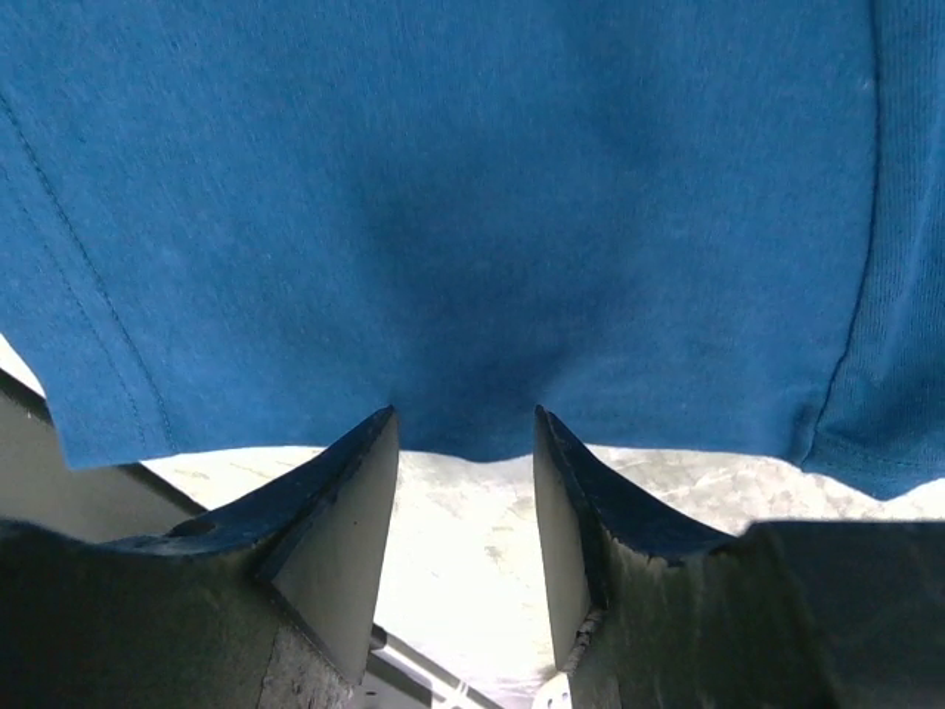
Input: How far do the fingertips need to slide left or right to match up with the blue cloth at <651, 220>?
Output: Measured left/right from the fingertips, the blue cloth at <651, 220> sits 39 millimetres right.
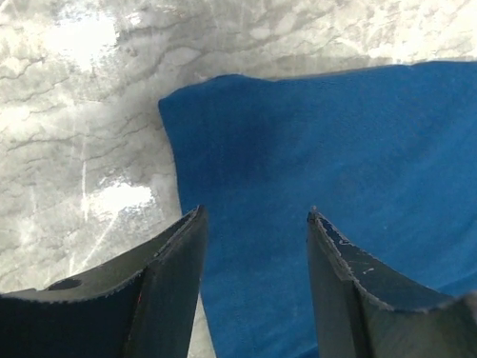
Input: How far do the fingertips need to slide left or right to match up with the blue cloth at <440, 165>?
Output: Measured left/right from the fingertips, the blue cloth at <440, 165> sits 113 millimetres right.
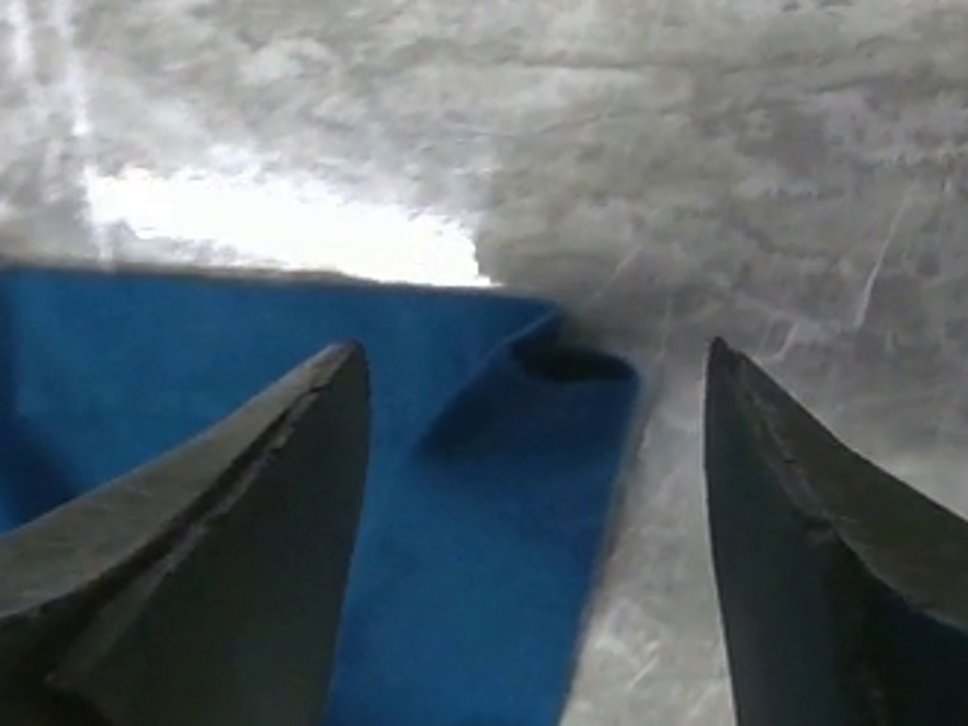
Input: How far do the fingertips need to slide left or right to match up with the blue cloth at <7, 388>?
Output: Measured left/right from the fingertips, the blue cloth at <7, 388> sits 90 millimetres left.
